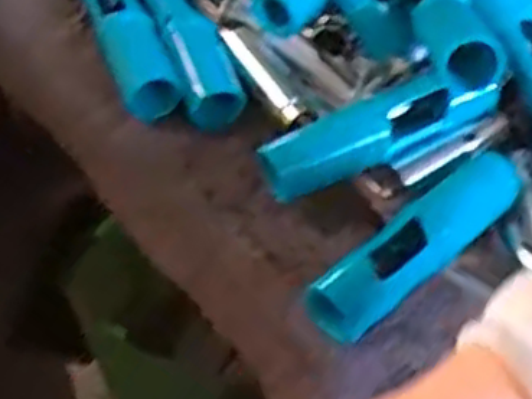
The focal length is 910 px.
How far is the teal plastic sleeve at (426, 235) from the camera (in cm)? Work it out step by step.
Edge pixels: (317, 325), (512, 164)
Physical size ≈ 11.5 cm
Size in the image = √((512 - 317)² + (325 - 164)²) = 253 px
Distance from the camera = focal length · physical size / size in the image = 910 · 11.5 / 253 = 41.4 cm
